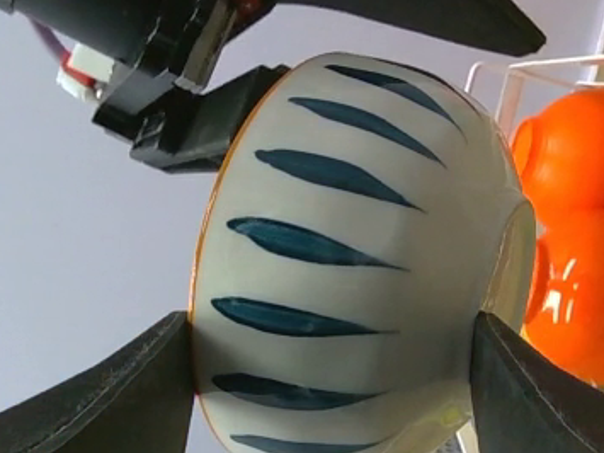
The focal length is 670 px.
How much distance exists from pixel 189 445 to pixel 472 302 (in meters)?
0.705

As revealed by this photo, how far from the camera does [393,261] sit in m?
0.129

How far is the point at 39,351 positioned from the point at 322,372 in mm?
649

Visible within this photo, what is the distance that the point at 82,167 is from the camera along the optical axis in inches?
25.94

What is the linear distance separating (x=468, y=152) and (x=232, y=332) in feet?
0.205

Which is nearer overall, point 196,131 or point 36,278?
point 196,131

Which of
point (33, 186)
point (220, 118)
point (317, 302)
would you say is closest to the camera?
point (317, 302)

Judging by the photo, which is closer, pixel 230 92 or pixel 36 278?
pixel 230 92

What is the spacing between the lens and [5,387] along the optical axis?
0.722 meters

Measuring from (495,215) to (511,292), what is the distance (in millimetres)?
27

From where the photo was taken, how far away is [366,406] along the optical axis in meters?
0.134

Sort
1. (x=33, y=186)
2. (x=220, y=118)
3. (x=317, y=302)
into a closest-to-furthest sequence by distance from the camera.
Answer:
(x=317, y=302) → (x=220, y=118) → (x=33, y=186)

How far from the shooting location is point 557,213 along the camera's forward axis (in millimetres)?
443

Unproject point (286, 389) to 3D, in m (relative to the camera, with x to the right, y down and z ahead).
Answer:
(-0.003, 0.033, 0.134)

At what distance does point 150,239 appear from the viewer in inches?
26.94

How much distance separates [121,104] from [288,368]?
0.112 metres

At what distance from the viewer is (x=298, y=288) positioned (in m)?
0.130

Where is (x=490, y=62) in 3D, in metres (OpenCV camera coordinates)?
(0.189, -0.164, 0.653)

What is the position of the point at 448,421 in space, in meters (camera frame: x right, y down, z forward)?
(0.033, 0.043, 0.145)

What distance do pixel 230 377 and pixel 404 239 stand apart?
46 mm

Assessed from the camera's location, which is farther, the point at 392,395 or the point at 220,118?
the point at 220,118

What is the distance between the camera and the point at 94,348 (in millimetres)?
715

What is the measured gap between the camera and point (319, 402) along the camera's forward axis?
0.134m
